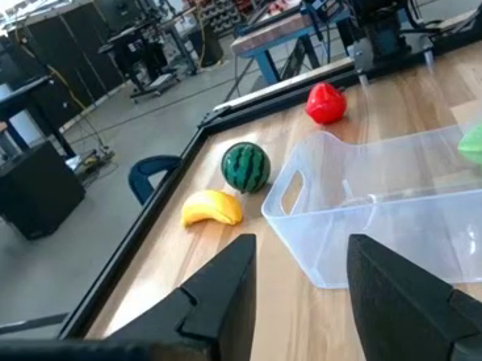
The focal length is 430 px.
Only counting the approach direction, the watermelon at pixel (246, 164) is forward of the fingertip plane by 399mm.
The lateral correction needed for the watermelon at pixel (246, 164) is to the left.
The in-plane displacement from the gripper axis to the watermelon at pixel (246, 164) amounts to 42mm left and 102mm down.
